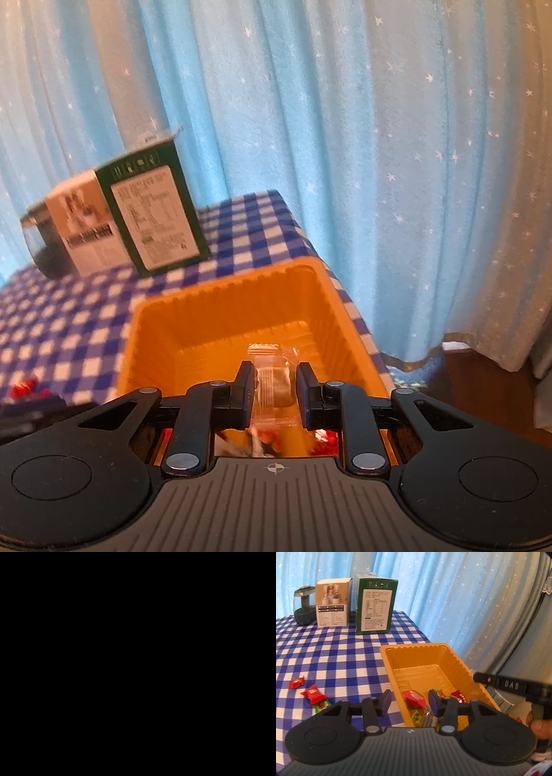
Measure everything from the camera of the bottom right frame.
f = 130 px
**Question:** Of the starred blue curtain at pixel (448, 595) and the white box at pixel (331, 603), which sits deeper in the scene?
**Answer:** starred blue curtain

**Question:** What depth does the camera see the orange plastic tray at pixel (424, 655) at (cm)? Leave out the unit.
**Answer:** 37.1

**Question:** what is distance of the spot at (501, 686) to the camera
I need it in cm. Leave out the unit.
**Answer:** 12.5

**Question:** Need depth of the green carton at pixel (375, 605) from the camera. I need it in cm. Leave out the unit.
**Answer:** 38.2

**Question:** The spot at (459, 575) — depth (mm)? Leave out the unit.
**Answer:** 595

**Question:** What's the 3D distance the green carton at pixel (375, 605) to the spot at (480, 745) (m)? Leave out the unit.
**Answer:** 0.430

